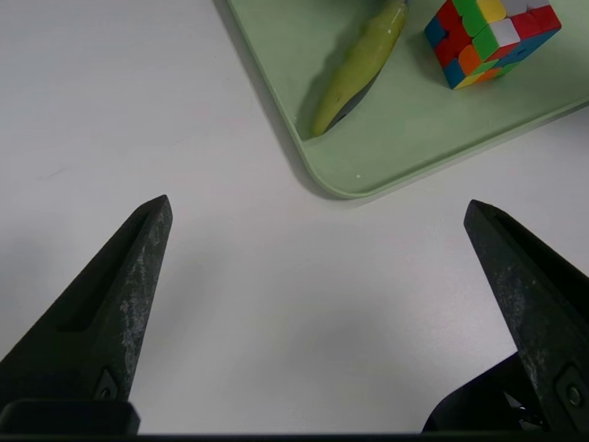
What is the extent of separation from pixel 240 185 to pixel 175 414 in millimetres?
147

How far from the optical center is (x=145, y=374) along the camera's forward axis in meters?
0.231

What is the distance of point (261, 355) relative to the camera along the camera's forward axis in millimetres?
247

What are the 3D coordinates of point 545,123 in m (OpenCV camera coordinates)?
(0.205, -0.080, 0.326)

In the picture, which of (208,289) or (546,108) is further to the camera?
(546,108)

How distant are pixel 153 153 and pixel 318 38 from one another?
0.488ft

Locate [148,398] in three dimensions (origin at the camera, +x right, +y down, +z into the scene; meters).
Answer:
(-0.086, 0.104, 0.229)

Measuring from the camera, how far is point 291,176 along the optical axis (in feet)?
0.899

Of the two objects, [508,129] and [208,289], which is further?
[508,129]

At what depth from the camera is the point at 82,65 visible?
260 millimetres

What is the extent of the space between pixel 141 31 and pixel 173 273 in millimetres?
170

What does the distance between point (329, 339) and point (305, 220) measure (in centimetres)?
8.0

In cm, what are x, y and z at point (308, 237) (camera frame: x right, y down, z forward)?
(0.9, 1.1, 26.8)

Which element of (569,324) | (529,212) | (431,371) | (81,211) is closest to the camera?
(569,324)

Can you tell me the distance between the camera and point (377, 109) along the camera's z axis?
0.294m

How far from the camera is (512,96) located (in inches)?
12.67

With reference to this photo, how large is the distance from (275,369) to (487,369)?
149 mm

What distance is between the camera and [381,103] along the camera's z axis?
0.971ft

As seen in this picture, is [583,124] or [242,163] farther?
[583,124]

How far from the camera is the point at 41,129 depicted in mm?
247

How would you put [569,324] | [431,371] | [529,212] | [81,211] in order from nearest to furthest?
[569,324]
[81,211]
[431,371]
[529,212]

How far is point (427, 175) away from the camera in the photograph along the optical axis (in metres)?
0.295

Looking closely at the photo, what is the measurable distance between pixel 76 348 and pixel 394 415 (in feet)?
0.778
